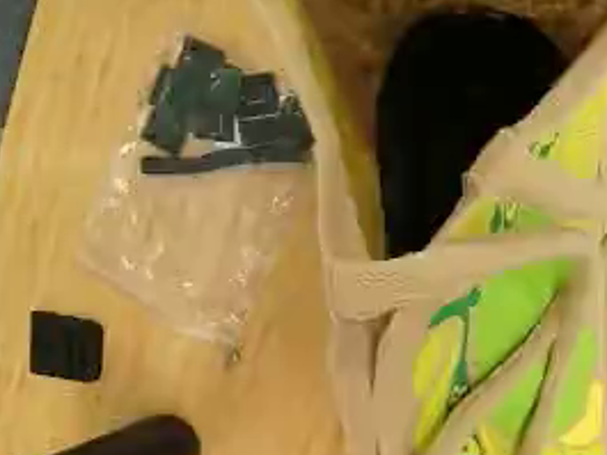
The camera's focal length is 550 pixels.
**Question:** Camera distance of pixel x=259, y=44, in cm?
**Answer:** 53.2

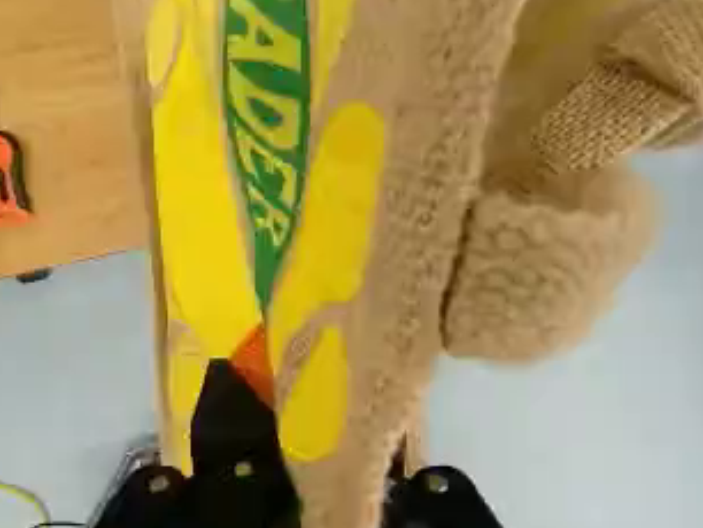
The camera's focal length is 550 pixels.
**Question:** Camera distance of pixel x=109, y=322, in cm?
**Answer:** 122.4

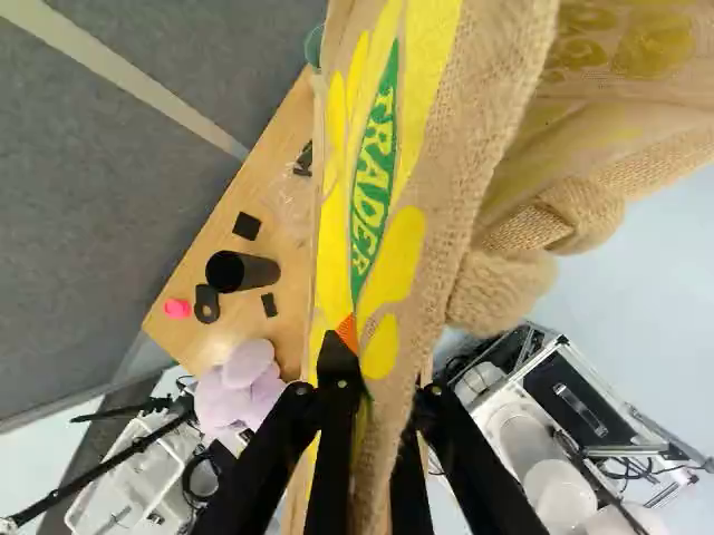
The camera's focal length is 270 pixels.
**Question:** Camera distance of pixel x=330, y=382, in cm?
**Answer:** 12.8

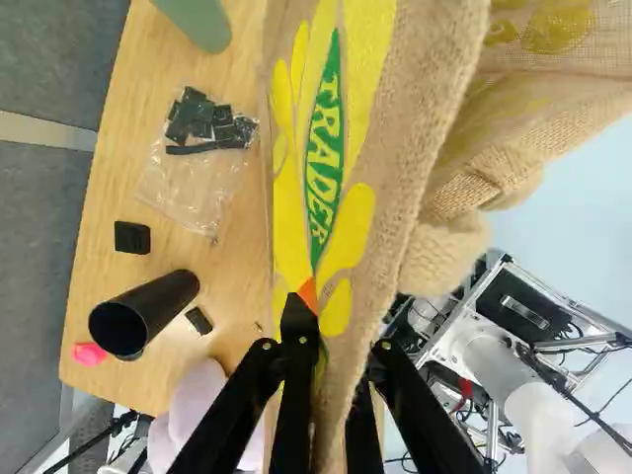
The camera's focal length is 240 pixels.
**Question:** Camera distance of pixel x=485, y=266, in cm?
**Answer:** 71.5

